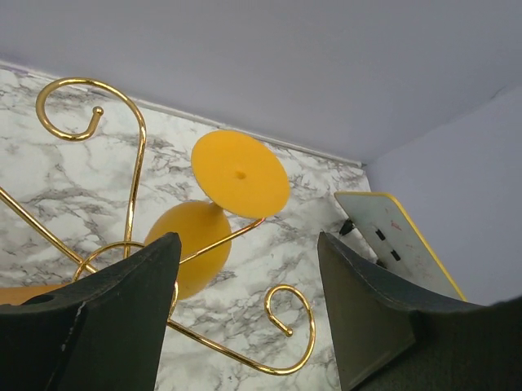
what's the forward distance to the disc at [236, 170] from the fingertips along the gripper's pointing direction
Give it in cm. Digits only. 7.3
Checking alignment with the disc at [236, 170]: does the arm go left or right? left
